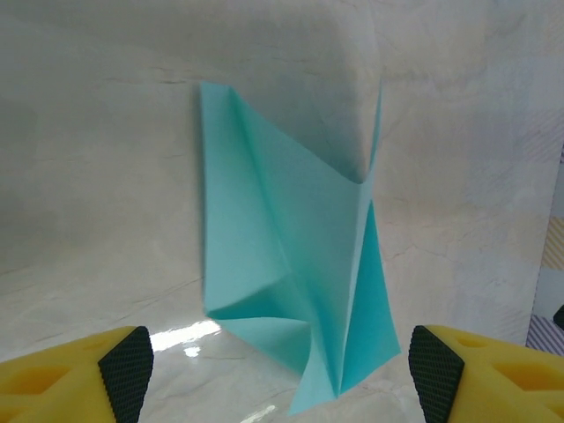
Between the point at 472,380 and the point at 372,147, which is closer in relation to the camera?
the point at 472,380

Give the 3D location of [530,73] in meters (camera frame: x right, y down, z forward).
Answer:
(0.274, -0.150, 0.370)

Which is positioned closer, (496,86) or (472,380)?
(472,380)

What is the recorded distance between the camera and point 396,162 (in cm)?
23.1

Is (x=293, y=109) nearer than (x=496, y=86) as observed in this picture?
Yes

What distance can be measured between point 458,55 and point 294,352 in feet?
0.811

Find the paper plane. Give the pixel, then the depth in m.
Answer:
(291, 264), 0.180 m

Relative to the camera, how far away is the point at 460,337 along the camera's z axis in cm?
8.0

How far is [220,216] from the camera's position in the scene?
150 millimetres

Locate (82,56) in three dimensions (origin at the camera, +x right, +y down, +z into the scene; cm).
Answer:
(-6.2, -4.9, 10.8)

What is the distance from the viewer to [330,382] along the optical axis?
0.206m

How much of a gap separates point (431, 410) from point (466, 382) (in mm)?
21

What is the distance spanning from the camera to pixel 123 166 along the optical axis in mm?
122

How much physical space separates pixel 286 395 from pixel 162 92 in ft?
0.565

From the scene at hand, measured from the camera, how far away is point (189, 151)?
13.7 centimetres

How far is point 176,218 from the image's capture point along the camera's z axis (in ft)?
0.452

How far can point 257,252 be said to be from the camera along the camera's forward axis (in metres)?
0.167

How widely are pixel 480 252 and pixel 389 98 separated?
232 millimetres
